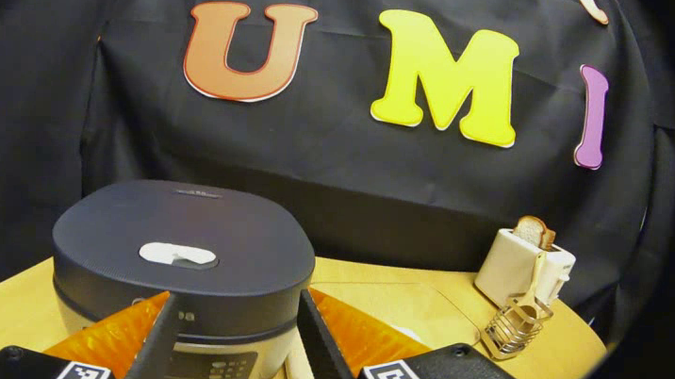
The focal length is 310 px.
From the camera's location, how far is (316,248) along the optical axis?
0.68 metres

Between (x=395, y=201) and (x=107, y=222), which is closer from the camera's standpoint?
(x=107, y=222)

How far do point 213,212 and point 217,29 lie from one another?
23.03 inches

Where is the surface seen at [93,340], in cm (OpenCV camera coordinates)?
(-8.2, 6.8, 6.9)

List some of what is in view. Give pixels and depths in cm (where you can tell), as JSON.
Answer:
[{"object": "dark-lidded rice cooker", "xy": [181, 272], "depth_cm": 14.9}, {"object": "wire chopstick holder", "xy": [513, 329]}]

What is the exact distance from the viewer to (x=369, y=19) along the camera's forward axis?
0.56m

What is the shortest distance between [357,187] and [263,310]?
47.9cm

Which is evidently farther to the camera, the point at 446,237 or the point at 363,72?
the point at 446,237

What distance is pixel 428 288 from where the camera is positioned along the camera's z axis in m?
0.59

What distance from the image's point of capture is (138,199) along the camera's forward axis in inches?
9.14

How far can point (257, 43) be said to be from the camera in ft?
1.91

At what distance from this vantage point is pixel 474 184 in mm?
611

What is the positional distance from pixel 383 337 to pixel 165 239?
0.16 metres

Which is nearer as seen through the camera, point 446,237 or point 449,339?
point 449,339

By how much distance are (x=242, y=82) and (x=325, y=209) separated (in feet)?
1.19

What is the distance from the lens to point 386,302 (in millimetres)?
505

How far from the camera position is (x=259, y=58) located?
58.6cm

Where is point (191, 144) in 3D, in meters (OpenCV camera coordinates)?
(-0.317, -0.112, 0.591)
